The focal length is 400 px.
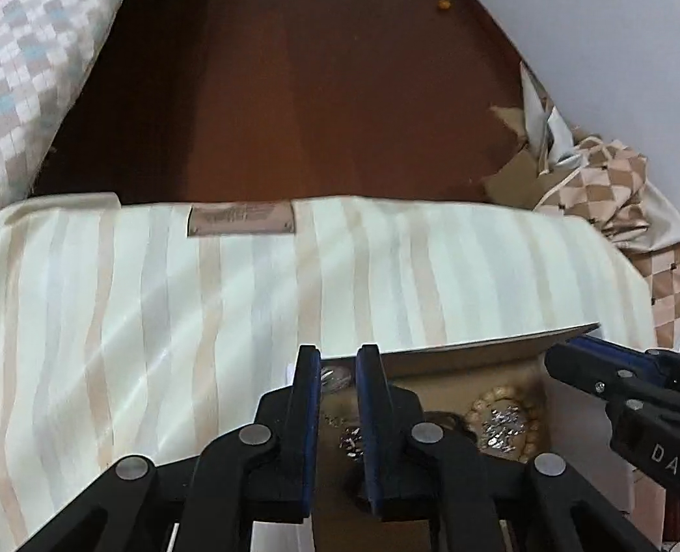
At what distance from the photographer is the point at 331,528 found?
0.196 metres

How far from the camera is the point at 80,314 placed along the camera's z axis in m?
0.218

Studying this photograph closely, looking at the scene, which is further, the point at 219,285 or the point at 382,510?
the point at 219,285

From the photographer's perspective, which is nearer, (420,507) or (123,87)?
(420,507)

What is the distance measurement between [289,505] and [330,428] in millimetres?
159

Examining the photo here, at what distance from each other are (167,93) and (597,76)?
3.645ft

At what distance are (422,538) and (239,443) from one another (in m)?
0.189

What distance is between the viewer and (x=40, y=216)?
0.791ft

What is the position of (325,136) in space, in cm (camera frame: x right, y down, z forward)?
(-3.4, -32.5, 88.8)

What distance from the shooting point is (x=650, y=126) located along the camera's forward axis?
0.645m

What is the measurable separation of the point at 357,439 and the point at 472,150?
2.950ft

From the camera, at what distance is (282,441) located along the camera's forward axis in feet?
0.267

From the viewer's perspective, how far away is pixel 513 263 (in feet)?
0.915

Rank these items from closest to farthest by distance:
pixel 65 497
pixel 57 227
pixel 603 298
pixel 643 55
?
1. pixel 65 497
2. pixel 57 227
3. pixel 603 298
4. pixel 643 55

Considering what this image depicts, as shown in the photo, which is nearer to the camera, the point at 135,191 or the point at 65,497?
the point at 65,497

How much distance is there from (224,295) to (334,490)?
0.134 metres

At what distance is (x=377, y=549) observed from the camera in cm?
19.5

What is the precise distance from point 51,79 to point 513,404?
20.77 inches

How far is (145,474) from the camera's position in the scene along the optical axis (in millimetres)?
64

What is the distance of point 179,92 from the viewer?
2.903 feet

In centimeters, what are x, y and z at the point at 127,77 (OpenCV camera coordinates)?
(-58.6, -54.0, 88.6)

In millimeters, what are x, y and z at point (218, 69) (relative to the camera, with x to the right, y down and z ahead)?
(-328, -553, 934)

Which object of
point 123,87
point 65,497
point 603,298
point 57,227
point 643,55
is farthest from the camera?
point 123,87
